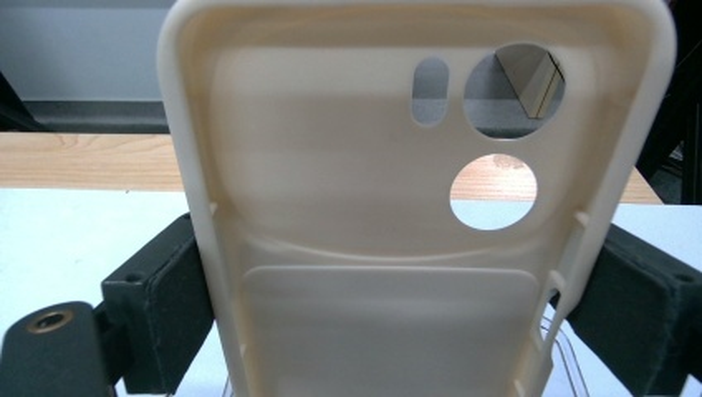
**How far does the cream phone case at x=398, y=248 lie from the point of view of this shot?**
Roughly 8.0cm.

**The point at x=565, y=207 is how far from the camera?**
Somewhere near 7.4cm.

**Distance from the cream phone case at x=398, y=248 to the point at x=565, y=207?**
Around 3.5cm.

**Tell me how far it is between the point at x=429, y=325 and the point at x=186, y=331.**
5.6cm or so.

